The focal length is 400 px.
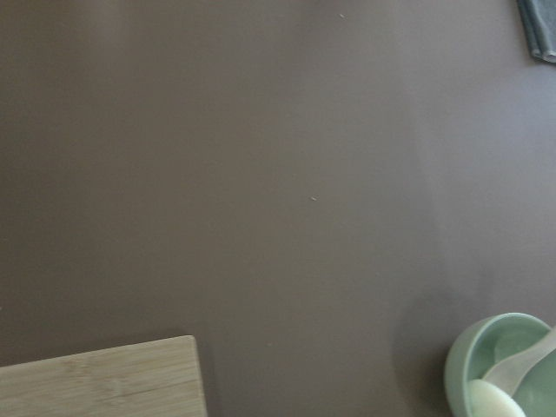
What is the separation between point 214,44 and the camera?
1.316 feet

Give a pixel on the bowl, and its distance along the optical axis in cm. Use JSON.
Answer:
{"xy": [460, 368], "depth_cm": 34.9}

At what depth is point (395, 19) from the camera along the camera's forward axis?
1.568 feet

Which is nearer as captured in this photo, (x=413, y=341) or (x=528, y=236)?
(x=413, y=341)

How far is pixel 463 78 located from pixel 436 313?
11.17 inches

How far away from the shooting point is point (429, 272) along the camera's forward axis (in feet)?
1.38

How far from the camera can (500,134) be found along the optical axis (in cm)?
49.1

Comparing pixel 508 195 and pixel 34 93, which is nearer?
pixel 34 93

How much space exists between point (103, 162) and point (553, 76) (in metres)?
0.57

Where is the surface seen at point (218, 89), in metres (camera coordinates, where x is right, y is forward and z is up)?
(-0.058, 0.393, 0.118)

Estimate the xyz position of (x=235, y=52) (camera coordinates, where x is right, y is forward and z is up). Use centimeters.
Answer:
(-4.3, 40.7, 15.9)

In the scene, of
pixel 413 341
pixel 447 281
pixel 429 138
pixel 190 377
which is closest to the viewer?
pixel 190 377

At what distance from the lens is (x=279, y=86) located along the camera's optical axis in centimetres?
41.3

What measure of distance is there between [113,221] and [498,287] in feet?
1.32

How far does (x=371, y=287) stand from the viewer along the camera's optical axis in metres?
0.40

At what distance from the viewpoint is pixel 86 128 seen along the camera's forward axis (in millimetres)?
350

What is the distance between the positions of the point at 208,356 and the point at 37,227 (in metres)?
0.17

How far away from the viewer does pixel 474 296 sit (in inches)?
17.00
